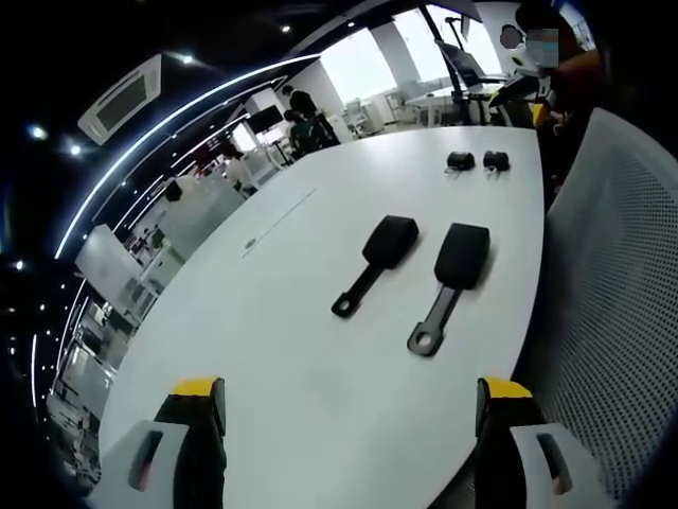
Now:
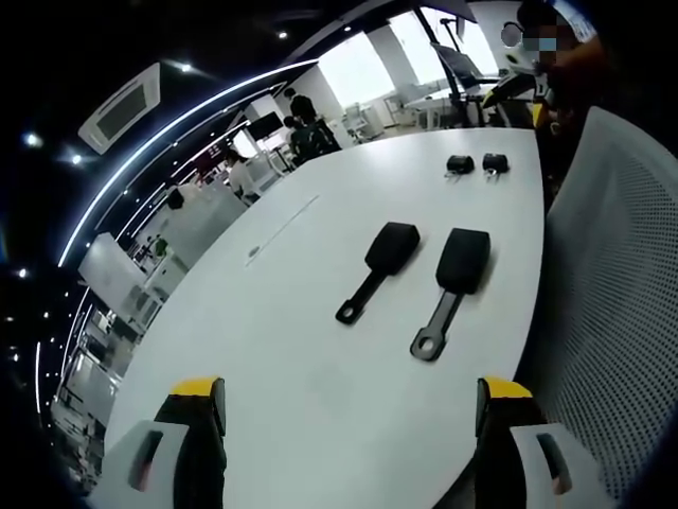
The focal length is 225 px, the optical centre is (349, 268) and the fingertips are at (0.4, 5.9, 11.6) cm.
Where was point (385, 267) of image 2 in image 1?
[382, 261]
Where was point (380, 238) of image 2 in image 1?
[378, 231]
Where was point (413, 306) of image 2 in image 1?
[411, 301]
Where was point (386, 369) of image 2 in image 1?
[382, 365]
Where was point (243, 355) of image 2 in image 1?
[239, 348]
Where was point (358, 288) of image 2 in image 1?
[355, 282]
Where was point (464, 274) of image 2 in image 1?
[463, 270]
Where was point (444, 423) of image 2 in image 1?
[442, 422]
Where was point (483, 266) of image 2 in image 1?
[482, 262]
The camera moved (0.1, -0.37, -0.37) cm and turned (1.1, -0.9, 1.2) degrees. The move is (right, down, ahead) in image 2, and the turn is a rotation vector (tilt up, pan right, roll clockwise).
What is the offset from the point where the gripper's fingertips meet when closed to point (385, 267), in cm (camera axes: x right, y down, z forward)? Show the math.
Match in image 1: (382, 261)
Lens distortion: small
Corrected for the turn = (382, 261) rotated by (-1.1, 0.9, -1.2) degrees = (385, 265)
Shift in y = 265 - 267 = -2 px, too small to triangulate
Estimated depth ≈ 27.6 cm
Right of the camera = (x - centre x) · depth / focal length = (385 - 349) · 27.6 / 225 = 4.4 cm
Down from the camera = (y - centre y) · depth / focal length = (267 - 268) · 27.6 / 225 = -0.1 cm
From the fingertips = (right, down, depth) - fingertips = (4.4, -0.1, 27.6) - (0.4, 5.9, 11.6) = (4.0, -6.0, 16.0) cm
Between the fingers? no
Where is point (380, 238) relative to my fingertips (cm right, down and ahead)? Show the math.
Match in image 1: (378, 231)
Lens distortion: small
Corrected for the turn = (378, 231) rotated by (-1.1, 0.9, -1.2) degrees = (381, 235)
Shift in y = 235 - 238 = -3 px, too small to triangulate
Estimated depth ≈ 30.0 cm
Right of the camera ≈ 4.3 cm
Down from the camera ≈ -4.2 cm
From the fingertips = (right, down, depth) - fingertips = (4.3, -4.2, 30.0) - (0.4, 5.9, 11.6) = (3.9, -10.1, 18.4) cm
Between the fingers? no
